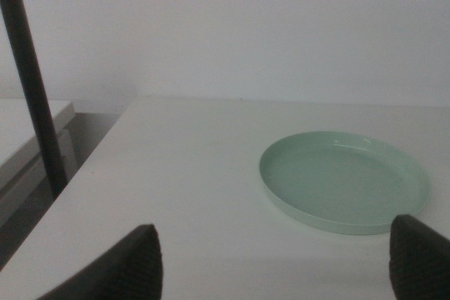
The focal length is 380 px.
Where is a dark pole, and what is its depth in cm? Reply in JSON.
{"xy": [35, 92], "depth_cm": 37.0}
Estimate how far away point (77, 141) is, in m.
0.665
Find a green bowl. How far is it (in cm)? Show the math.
Location: (345, 180)
Endpoints: (259, 166), (427, 200)
Span in the image = sqrt((427 - 259)**2 + (200 - 166)**2) = 171 px
Real span ~ 18.2 cm
Distance from the camera = focal length * real span / span in the image = 380 * 18.2 / 171 = 40.4 cm
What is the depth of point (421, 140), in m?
0.533
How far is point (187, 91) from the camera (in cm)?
61.9
